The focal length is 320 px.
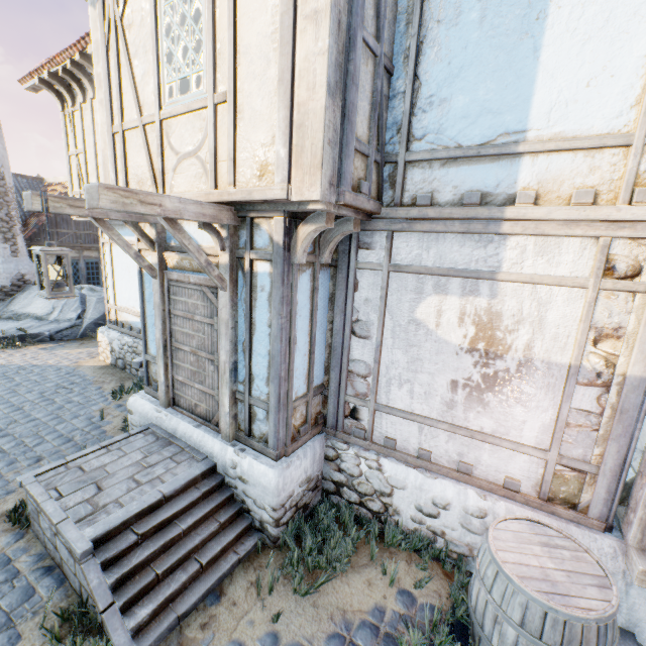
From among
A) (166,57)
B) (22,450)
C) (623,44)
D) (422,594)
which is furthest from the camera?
(22,450)

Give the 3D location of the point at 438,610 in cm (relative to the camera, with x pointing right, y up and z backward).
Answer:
(120, -298, -335)

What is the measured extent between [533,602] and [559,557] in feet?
1.92

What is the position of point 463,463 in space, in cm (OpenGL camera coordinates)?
(165, -165, -378)

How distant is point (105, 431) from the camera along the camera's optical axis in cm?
607

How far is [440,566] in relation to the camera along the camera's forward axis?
3.82m

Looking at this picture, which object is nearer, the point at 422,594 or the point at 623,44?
the point at 623,44

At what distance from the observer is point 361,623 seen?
3.19 m

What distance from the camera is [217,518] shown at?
3.85 metres

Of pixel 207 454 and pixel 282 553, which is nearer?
pixel 282 553

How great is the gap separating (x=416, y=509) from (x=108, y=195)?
4.61 metres

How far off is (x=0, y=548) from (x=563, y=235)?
22.6ft

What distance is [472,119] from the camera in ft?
10.6

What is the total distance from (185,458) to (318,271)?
3048 millimetres

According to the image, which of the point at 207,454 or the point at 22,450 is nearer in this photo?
the point at 207,454

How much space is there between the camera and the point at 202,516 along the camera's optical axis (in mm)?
3768

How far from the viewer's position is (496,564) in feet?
8.88

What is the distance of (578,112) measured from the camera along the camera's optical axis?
9.30 feet

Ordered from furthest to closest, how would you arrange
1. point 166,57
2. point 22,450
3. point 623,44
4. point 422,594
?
1. point 22,450
2. point 166,57
3. point 422,594
4. point 623,44

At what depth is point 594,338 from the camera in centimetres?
305

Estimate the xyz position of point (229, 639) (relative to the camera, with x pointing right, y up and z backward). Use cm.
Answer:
(-87, -293, -299)

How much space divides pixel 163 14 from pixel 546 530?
676 cm

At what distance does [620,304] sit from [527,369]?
0.97 m
